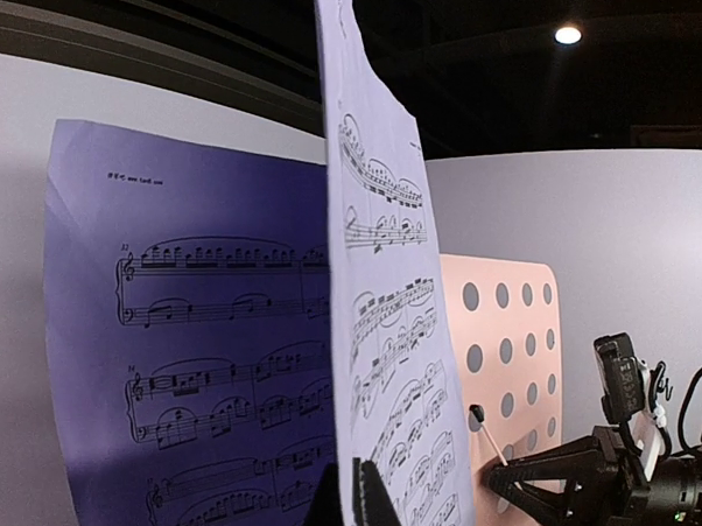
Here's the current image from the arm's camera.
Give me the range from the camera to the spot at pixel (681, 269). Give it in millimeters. 539mm
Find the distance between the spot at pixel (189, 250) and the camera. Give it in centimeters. 14.2cm
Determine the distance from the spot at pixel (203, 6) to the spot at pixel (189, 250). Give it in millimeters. 2640mm
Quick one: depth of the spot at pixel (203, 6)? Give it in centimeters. 204.6cm
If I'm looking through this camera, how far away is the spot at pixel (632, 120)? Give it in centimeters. 238.3cm
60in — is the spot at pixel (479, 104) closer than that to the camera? no
